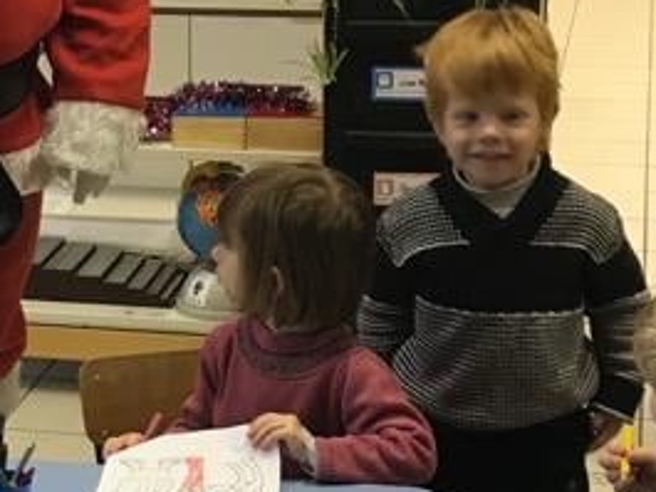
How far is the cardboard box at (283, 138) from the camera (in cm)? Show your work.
Endpoints: (245, 135), (321, 135)
True size ~ 15.7 cm
Size in the image = 321 - 245 = 76 px
Focal length ~ 1970 px
Distance from the camera = focal length * true size / size in the image = 1970 * 15.7 / 76 = 407.0 cm
